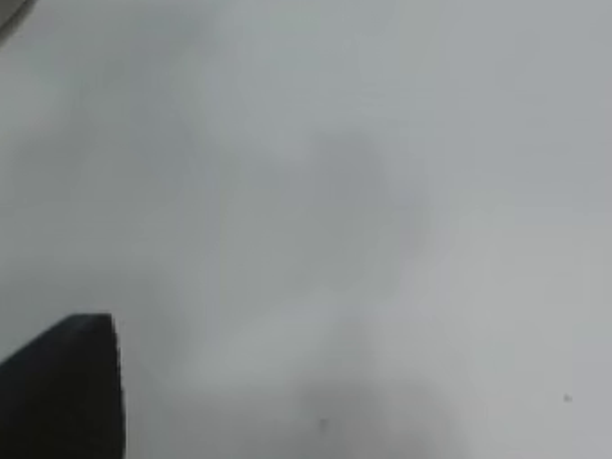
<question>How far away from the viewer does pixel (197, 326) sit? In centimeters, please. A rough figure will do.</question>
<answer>It's roughly 34 centimeters from the lens.</answer>
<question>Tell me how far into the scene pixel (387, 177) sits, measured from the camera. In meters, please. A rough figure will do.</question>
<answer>It's about 0.36 meters away.</answer>
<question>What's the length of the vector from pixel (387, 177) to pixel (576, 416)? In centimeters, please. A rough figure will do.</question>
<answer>It's about 11 centimeters.</answer>
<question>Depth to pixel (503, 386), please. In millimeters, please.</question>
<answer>Its depth is about 317 millimeters.</answer>
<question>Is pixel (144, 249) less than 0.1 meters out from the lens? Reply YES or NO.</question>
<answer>NO.</answer>
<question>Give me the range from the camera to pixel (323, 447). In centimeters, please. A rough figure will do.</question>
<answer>Its depth is about 31 centimeters.</answer>
